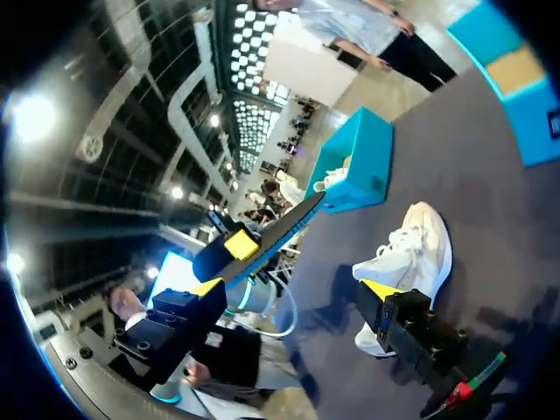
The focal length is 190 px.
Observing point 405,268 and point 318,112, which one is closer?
point 405,268

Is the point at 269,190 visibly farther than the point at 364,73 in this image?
No

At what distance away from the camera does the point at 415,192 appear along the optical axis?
371 millimetres

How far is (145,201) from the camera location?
4.601 m

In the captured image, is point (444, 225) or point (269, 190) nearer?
point (444, 225)

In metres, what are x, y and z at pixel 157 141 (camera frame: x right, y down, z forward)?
(-4.031, -2.217, 4.118)

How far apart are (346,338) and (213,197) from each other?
7.815 metres

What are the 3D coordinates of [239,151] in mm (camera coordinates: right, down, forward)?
(-2337, -2797, 7568)

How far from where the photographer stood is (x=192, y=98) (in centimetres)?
447.4

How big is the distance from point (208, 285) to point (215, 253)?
17.6 cm

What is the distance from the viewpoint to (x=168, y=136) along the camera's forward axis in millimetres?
4477

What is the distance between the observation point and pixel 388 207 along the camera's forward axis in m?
0.455

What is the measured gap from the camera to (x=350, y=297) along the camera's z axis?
461mm

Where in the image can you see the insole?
[288,222]

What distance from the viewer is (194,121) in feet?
17.239

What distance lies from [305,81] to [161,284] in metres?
6.033

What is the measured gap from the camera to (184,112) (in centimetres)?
447.4

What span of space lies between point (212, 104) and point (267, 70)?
2522 millimetres
